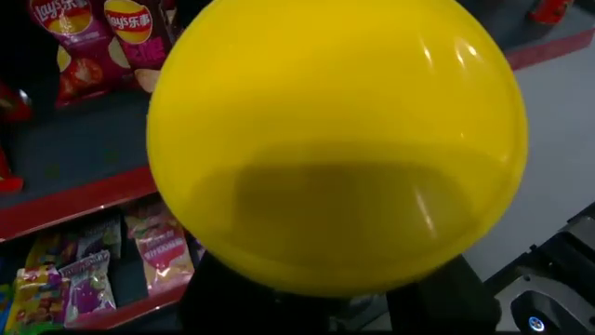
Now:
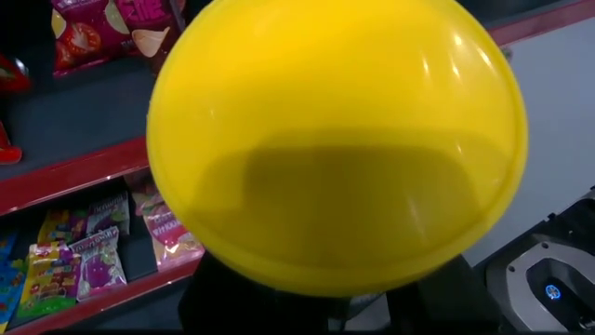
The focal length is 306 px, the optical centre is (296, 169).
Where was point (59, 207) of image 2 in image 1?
[50, 230]
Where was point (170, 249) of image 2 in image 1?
[161, 273]
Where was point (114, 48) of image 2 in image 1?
[115, 81]
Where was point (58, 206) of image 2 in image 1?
[49, 229]
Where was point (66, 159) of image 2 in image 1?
[65, 188]
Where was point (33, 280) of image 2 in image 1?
[19, 306]
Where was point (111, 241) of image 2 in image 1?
[101, 265]
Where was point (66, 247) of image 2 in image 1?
[55, 271]
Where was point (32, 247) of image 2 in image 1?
[20, 271]
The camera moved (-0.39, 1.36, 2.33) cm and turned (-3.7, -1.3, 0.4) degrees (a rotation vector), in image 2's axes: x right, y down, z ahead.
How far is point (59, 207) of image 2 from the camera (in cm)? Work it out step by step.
Match in image 1: (50, 230)
Lens distortion: small
Without the rotation = (50, 230) rotated by (3.7, 1.3, -0.4) degrees = (64, 210)
Disparity in x = 64 - 59 = 5 px, too small to triangulate
Depth by eye ≈ 77.9 cm
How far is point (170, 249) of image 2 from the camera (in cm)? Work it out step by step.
Match in image 1: (161, 273)
Lens distortion: small
Without the rotation = (161, 273) rotated by (3.7, 1.3, -0.4) degrees = (172, 251)
Disparity in x = 172 - 170 = 2 px, too small to triangulate
Depth by eye ≈ 70.6 cm
